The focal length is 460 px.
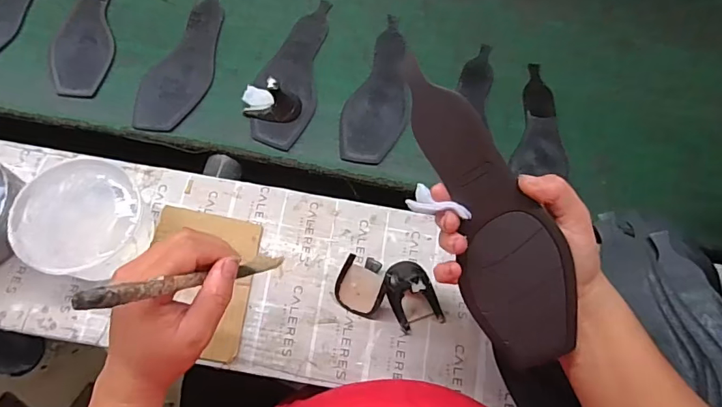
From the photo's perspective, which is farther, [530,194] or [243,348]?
[243,348]

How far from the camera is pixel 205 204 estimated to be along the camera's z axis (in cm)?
51.2

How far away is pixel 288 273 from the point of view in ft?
1.59

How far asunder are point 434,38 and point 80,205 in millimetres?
495

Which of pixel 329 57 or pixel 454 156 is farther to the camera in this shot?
pixel 329 57

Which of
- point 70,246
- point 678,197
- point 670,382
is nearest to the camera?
point 670,382

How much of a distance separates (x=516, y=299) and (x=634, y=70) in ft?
1.68

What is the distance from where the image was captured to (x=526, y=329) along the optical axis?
1.123 feet

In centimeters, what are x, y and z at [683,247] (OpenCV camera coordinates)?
(34.8, 4.7, 50.1)

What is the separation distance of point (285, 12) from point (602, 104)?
0.46 m

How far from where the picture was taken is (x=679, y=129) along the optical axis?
2.096 feet

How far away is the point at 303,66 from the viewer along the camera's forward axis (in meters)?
0.61

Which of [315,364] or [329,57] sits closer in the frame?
[315,364]

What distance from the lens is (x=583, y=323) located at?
334 millimetres

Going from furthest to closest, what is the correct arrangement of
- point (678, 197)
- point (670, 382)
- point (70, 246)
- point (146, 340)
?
1. point (678, 197)
2. point (70, 246)
3. point (670, 382)
4. point (146, 340)

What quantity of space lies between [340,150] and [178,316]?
0.32 m

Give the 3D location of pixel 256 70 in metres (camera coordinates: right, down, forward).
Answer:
(-0.134, -0.170, 0.596)

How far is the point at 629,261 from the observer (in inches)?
19.25

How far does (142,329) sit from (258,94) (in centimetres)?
35.7

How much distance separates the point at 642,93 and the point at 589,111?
0.315ft

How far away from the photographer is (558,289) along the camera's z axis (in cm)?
32.7

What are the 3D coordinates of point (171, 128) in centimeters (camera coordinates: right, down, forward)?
(-22.9, -9.1, 56.3)

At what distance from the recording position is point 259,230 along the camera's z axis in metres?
0.50
